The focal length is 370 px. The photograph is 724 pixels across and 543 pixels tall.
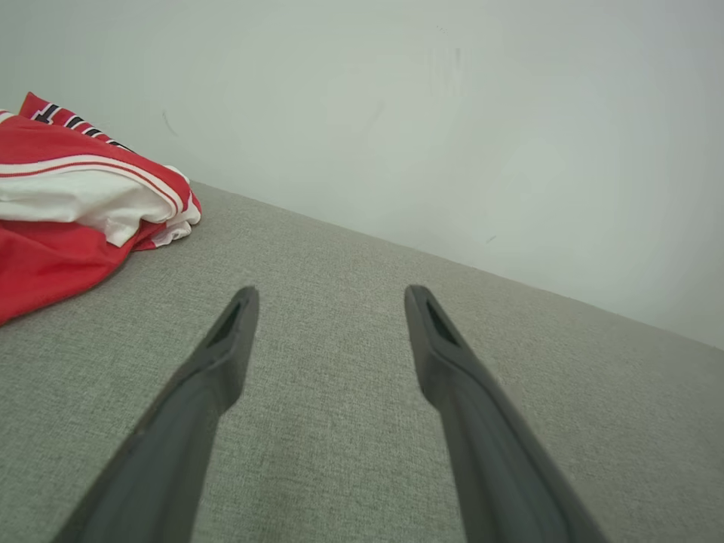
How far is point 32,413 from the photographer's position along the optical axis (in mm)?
151

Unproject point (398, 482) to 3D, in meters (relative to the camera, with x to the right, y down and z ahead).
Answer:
(0.020, 0.112, 0.189)

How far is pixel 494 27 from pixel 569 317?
38.9 centimetres

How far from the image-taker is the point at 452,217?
0.62 meters

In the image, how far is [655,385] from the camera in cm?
36.7

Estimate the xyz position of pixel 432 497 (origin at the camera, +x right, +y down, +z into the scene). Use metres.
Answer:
(0.038, 0.120, 0.189)

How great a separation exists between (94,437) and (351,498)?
12.8 centimetres

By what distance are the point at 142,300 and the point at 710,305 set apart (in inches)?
36.80

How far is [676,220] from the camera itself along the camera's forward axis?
631 millimetres

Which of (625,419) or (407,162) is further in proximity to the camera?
(407,162)

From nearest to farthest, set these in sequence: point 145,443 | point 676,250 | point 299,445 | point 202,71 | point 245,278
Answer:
point 145,443, point 299,445, point 245,278, point 202,71, point 676,250

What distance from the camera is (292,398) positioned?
0.21m

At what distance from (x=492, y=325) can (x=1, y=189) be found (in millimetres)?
384

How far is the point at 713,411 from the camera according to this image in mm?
366

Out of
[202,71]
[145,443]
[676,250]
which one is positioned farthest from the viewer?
[676,250]

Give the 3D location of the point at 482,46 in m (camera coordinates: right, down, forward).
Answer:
(0.162, -0.304, 0.509)

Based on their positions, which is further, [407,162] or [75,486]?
[407,162]

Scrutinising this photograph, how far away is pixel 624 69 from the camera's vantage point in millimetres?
525

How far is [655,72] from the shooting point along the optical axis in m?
0.53

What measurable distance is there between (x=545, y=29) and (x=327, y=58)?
0.29 m

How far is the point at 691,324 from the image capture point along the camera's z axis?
2.388 ft

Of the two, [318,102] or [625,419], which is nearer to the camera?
[625,419]

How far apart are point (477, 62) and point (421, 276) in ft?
1.10
